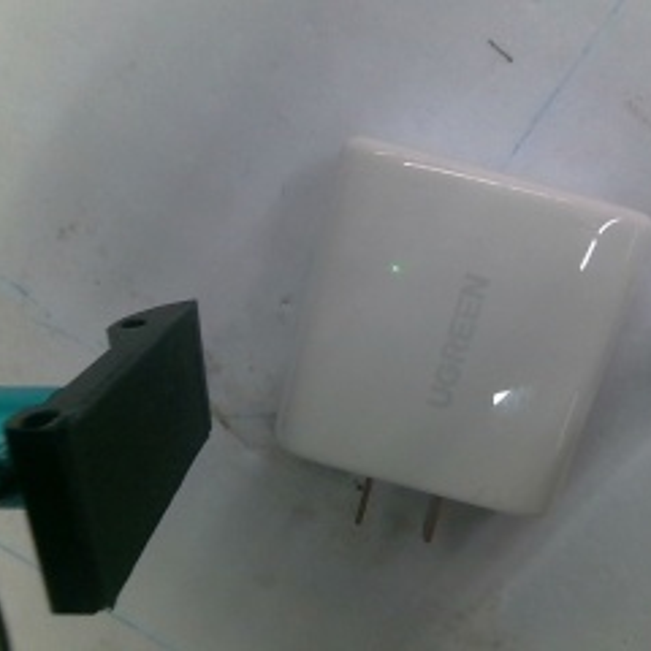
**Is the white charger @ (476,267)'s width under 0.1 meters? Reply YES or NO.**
YES.

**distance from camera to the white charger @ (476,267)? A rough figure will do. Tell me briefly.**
Looking through the camera, the white charger @ (476,267) is about 3 inches away.

